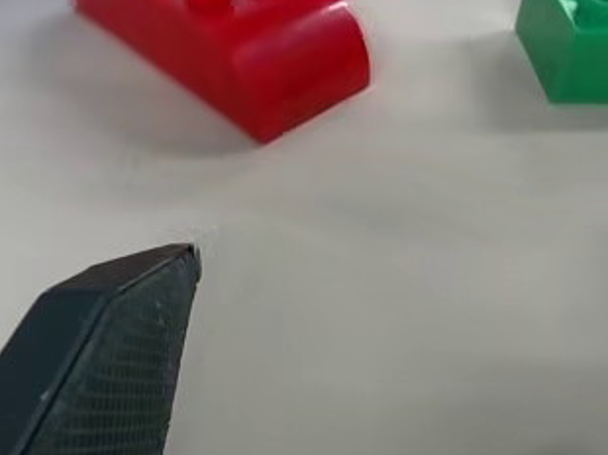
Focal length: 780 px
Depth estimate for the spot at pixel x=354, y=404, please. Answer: Roughly 0.108 meters
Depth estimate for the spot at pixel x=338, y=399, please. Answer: Roughly 0.108 meters
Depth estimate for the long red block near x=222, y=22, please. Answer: Roughly 0.147 meters
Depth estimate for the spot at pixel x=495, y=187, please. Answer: Roughly 0.143 meters
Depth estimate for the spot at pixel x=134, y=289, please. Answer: Roughly 0.082 meters
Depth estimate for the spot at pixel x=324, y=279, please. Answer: Roughly 0.126 meters
